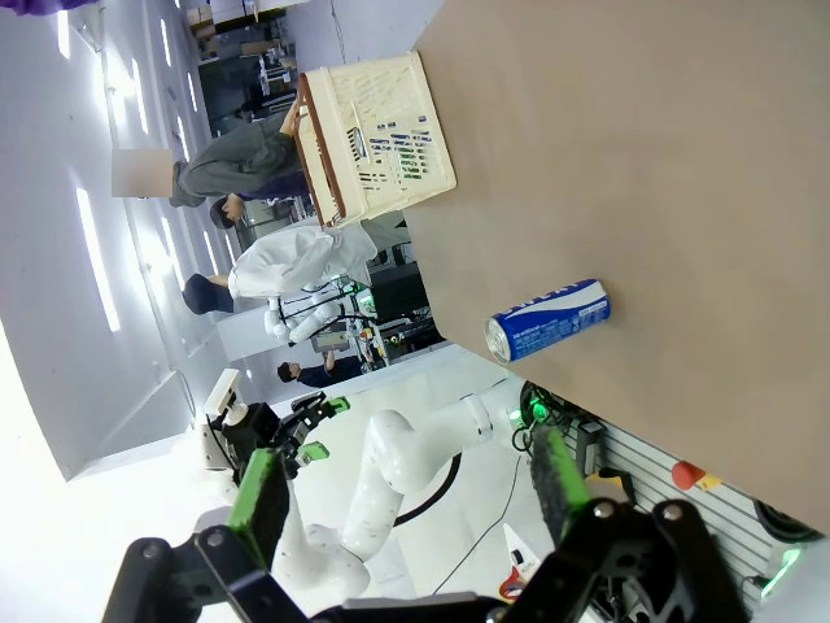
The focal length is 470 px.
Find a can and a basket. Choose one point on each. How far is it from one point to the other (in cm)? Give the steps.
Can: at (547, 321), depth ≈ 46.0 cm
Basket: at (378, 136), depth ≈ 71.3 cm
Offset in the image plane ≈ 35.6 cm
Depth offset = 71.3 − 46.0 = 25.3 cm
Total distance = √(offset in the image plane² + depth offset²) = √(35.6² + 25.3²) = 43.7 cm
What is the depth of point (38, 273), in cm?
211.0
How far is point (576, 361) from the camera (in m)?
0.58
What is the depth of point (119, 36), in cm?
374.0
